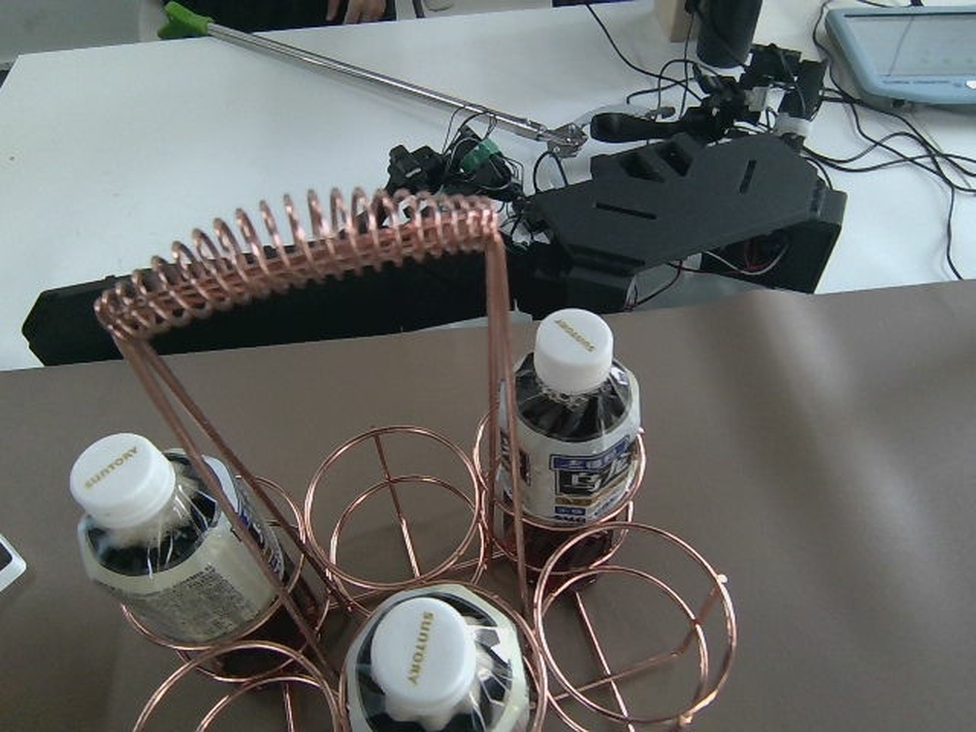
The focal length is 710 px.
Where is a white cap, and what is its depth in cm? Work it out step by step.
Position in the image: (124, 481)
Opposite edges: (89, 447), (154, 513)
Apparent span = sqrt((154 - 89)^2 + (513 - 447)^2) = 93 px
Physical span: about 3.4 cm
Depth = focal length * physical span / apparent span = 710 * 3.4 / 93 = 26.0 cm
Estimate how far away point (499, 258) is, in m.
0.182
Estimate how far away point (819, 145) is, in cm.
85.3
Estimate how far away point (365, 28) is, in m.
1.043
